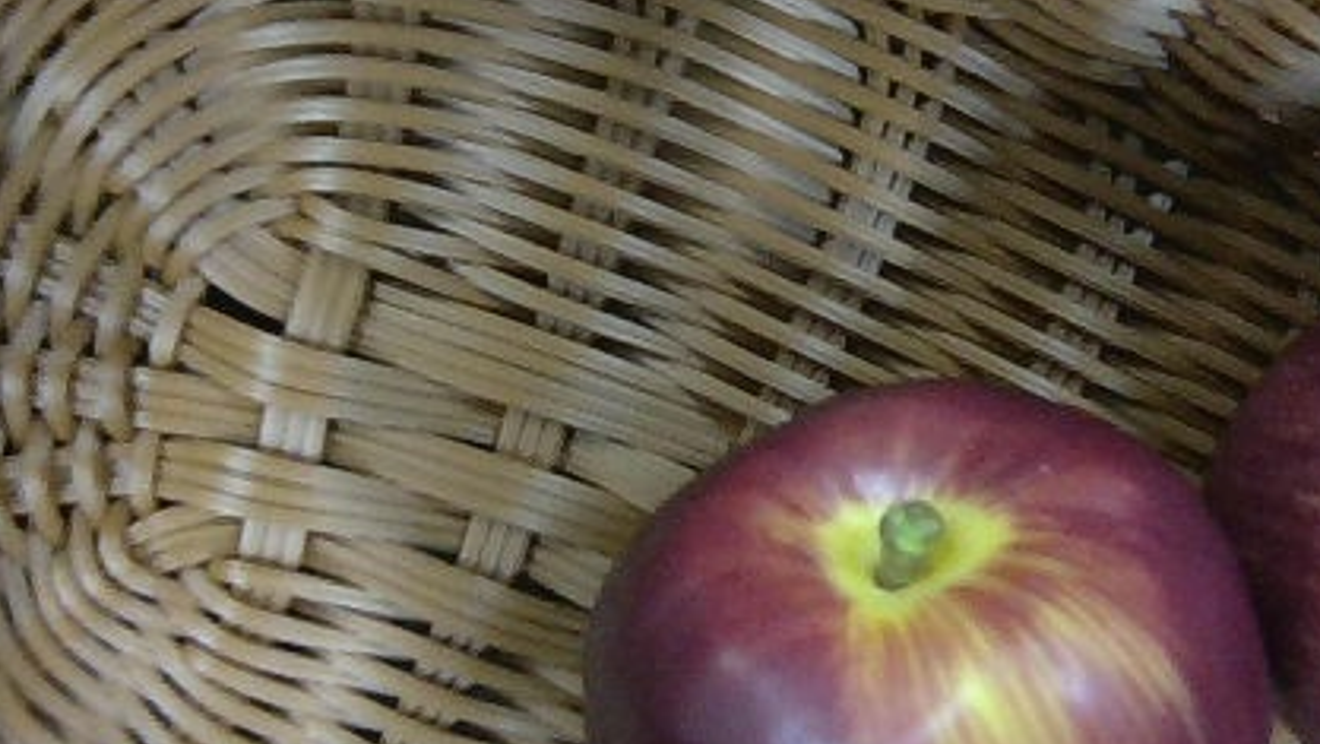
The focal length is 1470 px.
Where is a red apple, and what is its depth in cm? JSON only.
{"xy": [929, 685], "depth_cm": 14.3}
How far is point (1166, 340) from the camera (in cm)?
21.1
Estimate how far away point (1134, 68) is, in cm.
20.1
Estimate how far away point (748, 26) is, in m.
0.199
